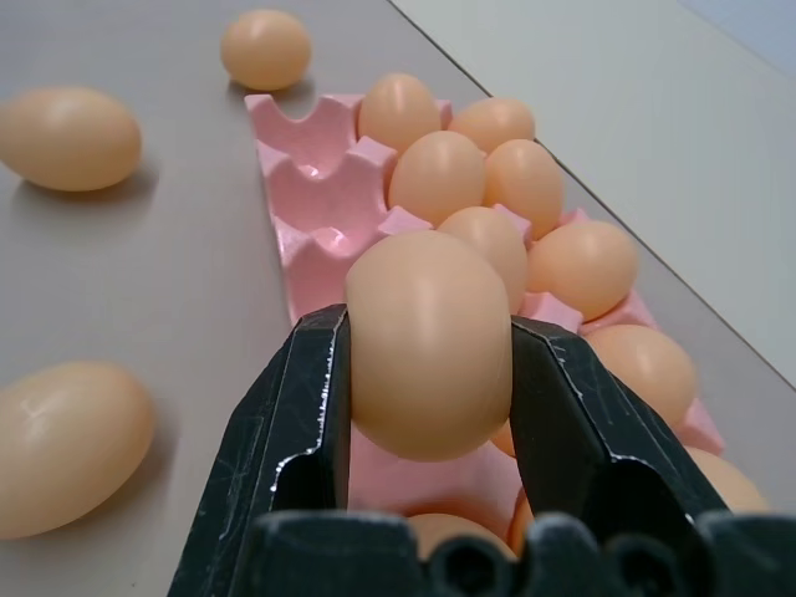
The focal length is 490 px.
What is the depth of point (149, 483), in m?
0.145
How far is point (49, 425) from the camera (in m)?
0.121
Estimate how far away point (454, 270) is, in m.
0.094
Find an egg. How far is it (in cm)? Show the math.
Location: (76, 419)
Endpoints: (77, 362), (77, 518)
Size in pixels = 518 - 362 = 156 px
Real size ≈ 4.0 cm
Distance from the camera = focal length * real size / size in pixels = 490 * 4.0 / 156 = 12.6 cm
